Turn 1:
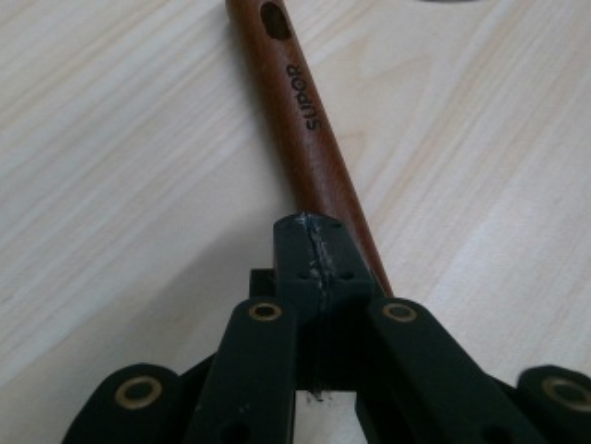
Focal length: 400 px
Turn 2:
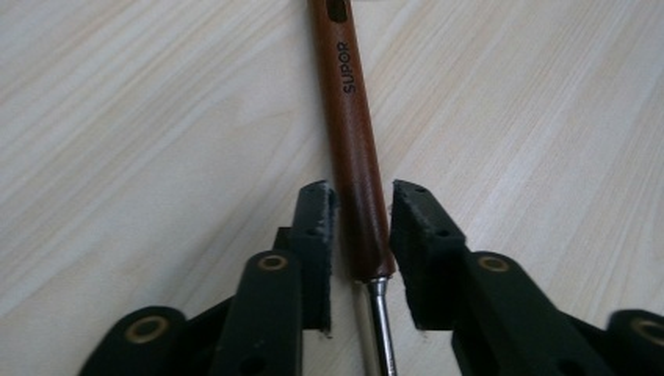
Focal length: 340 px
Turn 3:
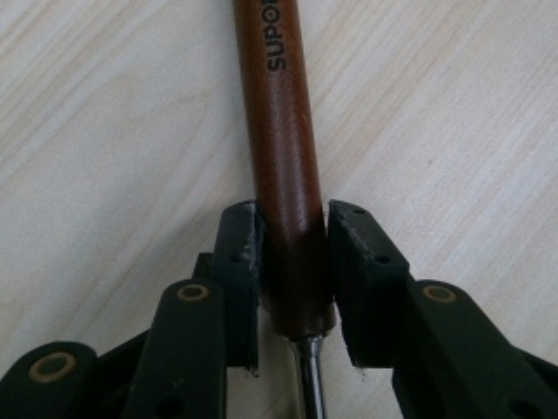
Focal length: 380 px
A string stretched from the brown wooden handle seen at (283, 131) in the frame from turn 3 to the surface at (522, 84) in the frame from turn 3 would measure 8.6 cm.
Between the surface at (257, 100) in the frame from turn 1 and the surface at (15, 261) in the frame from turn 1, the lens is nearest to the surface at (15, 261) in the frame from turn 1.
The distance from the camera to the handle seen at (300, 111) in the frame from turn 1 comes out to 10.1 cm.
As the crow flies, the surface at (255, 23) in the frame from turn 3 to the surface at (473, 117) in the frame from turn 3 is 7.5 cm.
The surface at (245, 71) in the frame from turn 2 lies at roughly 14.2 cm from the camera.
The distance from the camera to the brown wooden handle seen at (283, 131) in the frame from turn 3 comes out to 8.7 cm.
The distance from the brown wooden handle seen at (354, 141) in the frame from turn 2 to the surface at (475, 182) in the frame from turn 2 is 6.5 cm.
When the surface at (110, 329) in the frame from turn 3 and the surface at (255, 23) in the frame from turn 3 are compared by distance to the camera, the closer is the surface at (255, 23) in the frame from turn 3.
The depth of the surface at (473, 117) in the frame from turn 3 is 12.1 cm.
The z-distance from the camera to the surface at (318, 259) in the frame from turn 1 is 8.4 cm.
